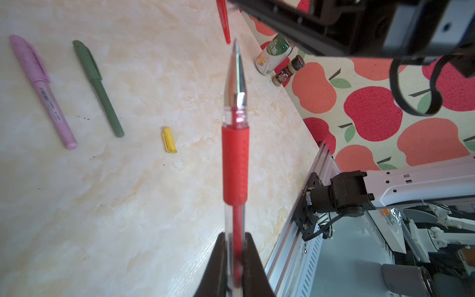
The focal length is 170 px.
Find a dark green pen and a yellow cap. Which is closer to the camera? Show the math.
Dark green pen: pixel (89, 66), depth ≈ 23.0 cm
Yellow cap: pixel (170, 147), depth ≈ 26.4 cm
Compare the depths: 23.0 < 26.4
Closer to the camera: dark green pen
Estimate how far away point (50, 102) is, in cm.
19.2
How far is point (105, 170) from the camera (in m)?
0.211
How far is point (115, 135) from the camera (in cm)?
23.1
